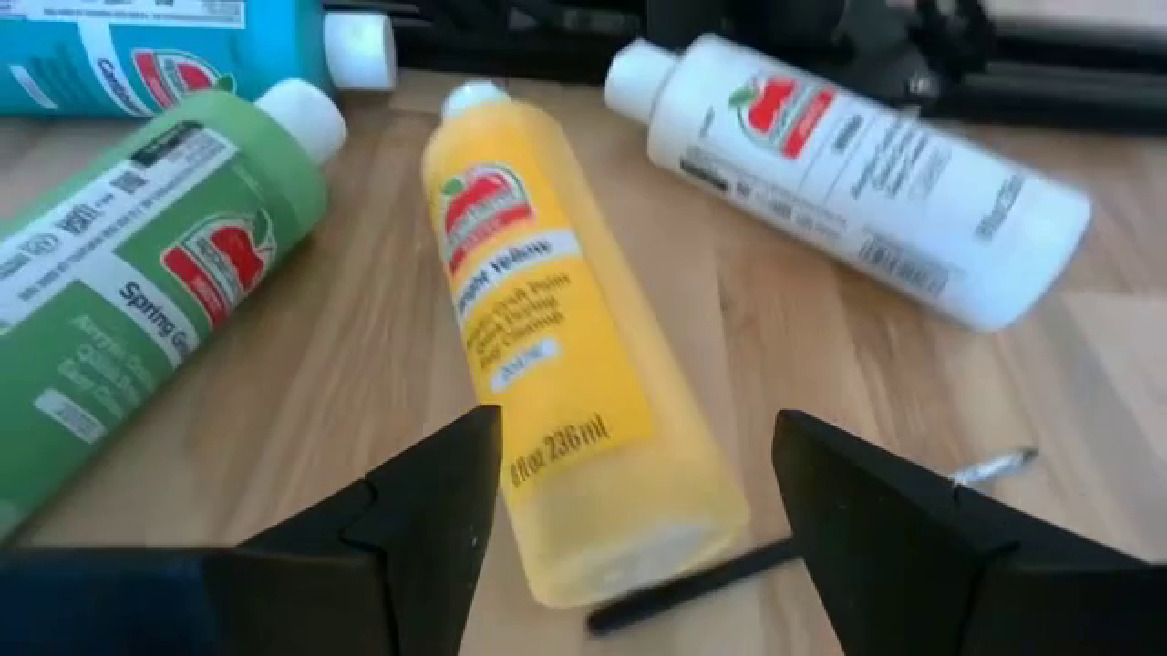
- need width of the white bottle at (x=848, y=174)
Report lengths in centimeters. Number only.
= 5.0
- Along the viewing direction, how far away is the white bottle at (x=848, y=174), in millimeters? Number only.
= 187
